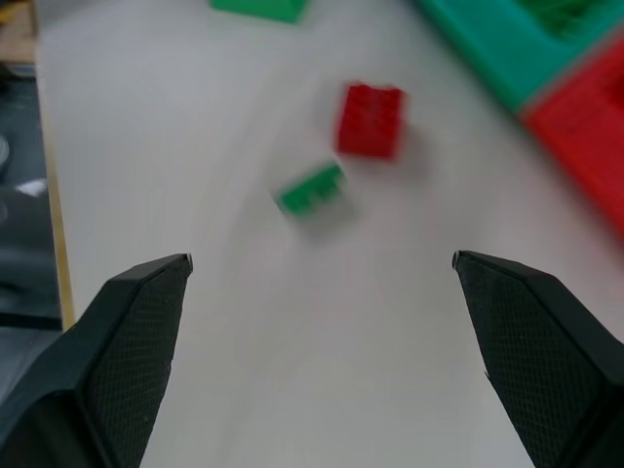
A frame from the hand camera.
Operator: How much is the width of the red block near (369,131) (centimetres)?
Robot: Roughly 3.1 centimetres.
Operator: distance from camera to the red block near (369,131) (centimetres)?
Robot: I'd say 19.2 centimetres.
